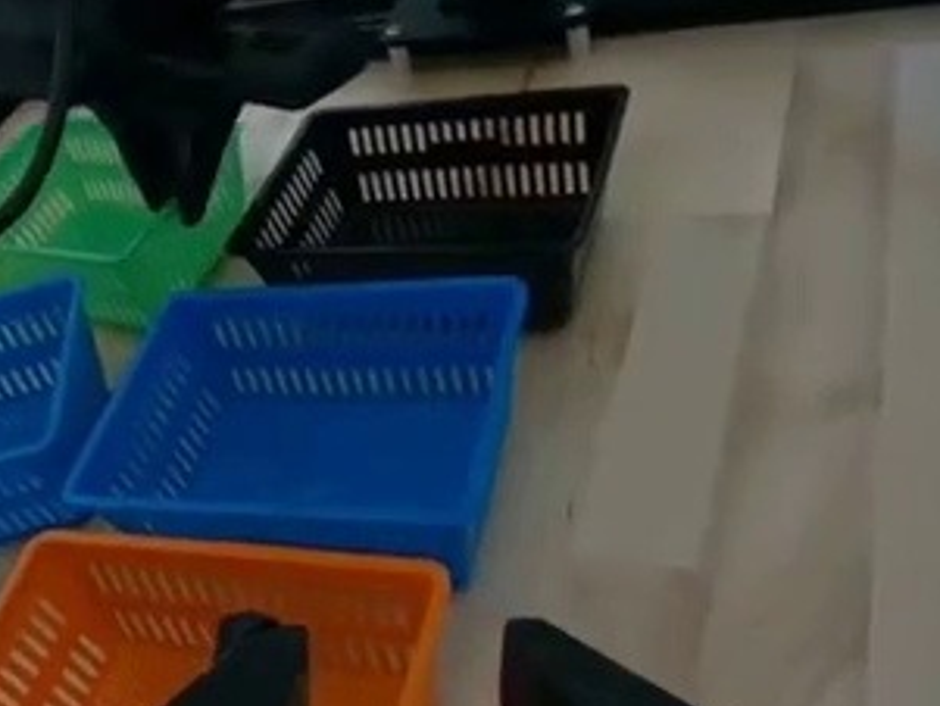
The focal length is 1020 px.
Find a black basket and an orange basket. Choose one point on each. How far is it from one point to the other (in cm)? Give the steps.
Black basket: at (438, 188), depth: about 50.4 cm
Orange basket: at (92, 645), depth: about 36.6 cm
Gap across the image: about 25.0 cm
Depth gap = 50.4 - 36.6 = 13.8 cm
Total distance = sqrt(gap across the image^2 + depth gap^2) = sqrt(25.0^2 + 13.8^2) = 28.6 cm
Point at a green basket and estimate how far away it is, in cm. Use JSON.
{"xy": [170, 248], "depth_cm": 49.2}
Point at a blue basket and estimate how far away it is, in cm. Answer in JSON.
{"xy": [301, 429], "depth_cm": 43.0}
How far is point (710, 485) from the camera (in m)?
0.361
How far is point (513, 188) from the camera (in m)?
0.490
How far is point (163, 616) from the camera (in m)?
0.359
